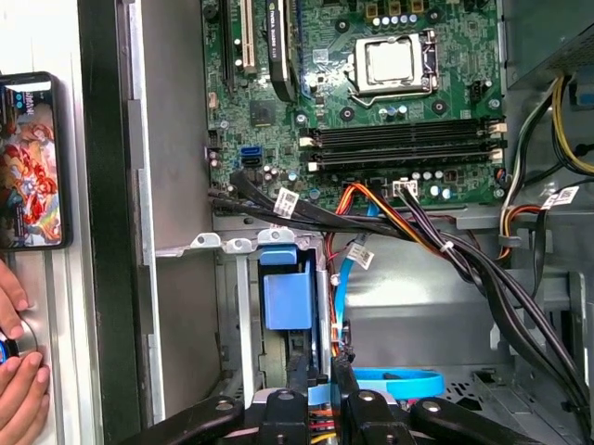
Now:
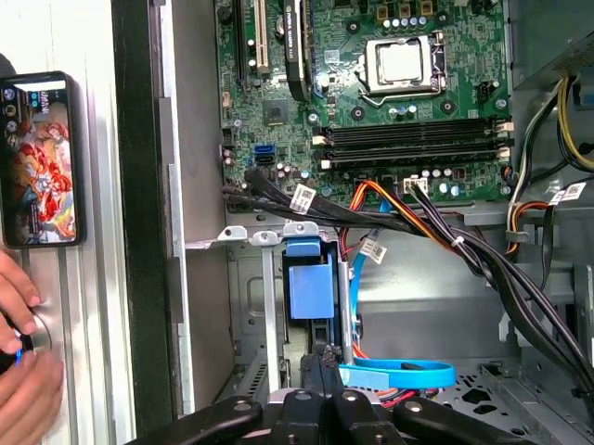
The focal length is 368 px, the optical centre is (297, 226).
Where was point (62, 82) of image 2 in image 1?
[47, 83]
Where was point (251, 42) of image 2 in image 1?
[237, 41]
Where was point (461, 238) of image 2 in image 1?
[450, 243]
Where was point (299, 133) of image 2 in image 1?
[287, 134]
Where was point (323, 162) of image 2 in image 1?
[310, 164]
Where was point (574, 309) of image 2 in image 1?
[569, 315]
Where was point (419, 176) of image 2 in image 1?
[409, 179]
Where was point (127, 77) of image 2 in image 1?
[94, 79]
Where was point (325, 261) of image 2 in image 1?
[302, 270]
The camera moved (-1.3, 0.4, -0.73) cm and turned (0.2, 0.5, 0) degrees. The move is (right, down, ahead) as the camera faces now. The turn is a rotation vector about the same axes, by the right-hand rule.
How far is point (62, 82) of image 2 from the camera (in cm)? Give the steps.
Same point in image 1: (47, 83)
Lens distortion: small
Without the rotation = (47, 83) rotated by (-0.2, -0.5, 0) degrees = (43, 84)
Parallax in x = 43 − 62 = -19 px
Pixels from centre = 43 − 297 = -254 px
Depth = (focal length × move right − pixels from centre × move ahead) ÷ parallax = (368 × (-1.3) − (-254) × (-0.73)) ÷ (-19) = (-478.4 − 185.42) ÷ (-19) = -663.82 ÷ (-19) = 34.9 cm
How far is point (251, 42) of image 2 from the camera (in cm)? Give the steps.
Same point in image 1: (237, 41)
Lens distortion: small
Without the rotation = (237, 41) rotated by (-0.2, -0.5, 0) degrees = (234, 42)
Parallax in x = 234 − 251 = -17 px
Pixels from centre = 234 − 297 = -63 px
Depth = (focal length × move right − pixels from centre × move ahead) ÷ parallax = (368 × (-1.3) − (-63) × (-0.73)) ÷ (-17) = (-478.4 − 45.99) ÷ (-17) = -524.39 ÷ (-17) = 30.8 cm
